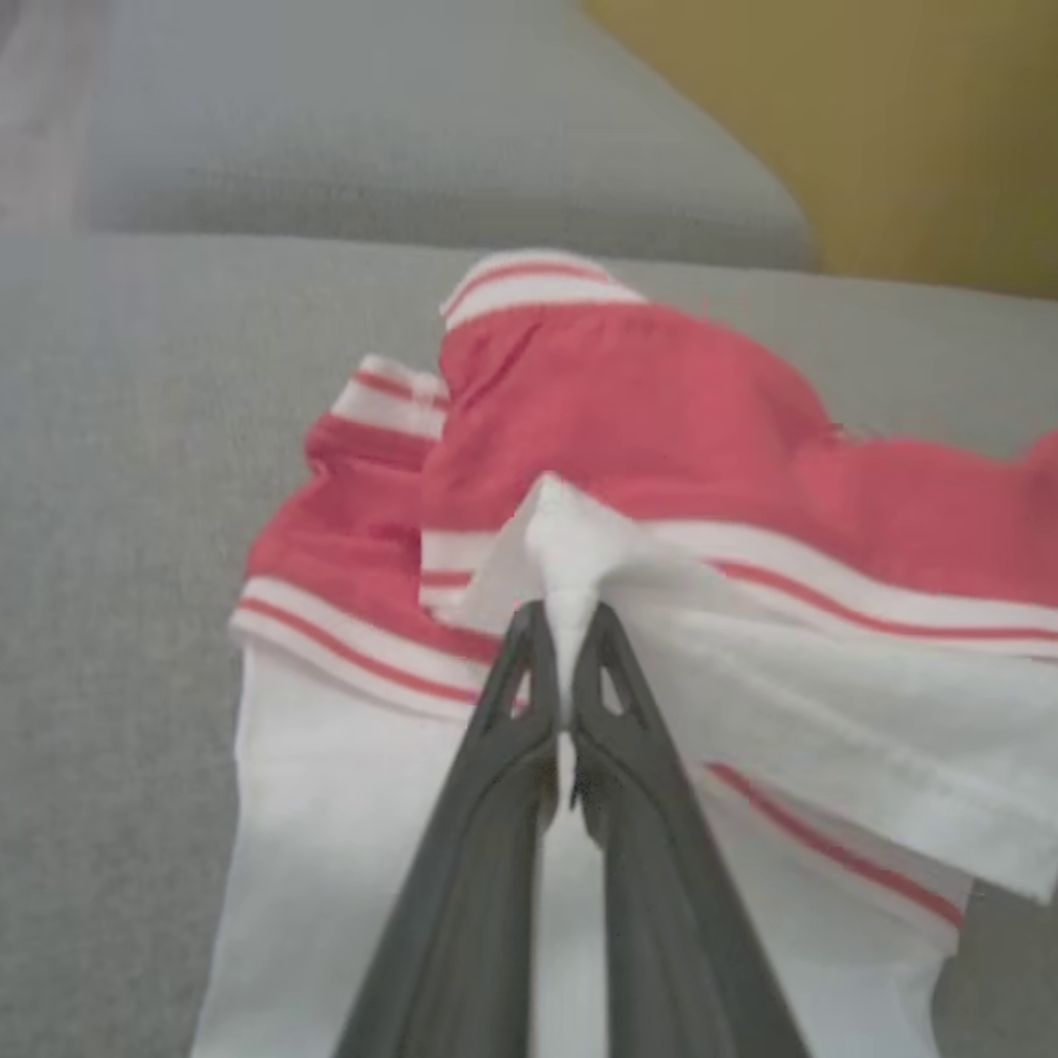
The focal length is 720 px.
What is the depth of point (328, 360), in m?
0.236
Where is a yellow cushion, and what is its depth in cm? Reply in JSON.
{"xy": [989, 134], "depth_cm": 53.7}
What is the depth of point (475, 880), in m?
0.063
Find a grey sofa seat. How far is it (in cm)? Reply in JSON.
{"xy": [440, 122], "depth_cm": 48.8}
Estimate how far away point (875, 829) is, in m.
0.125
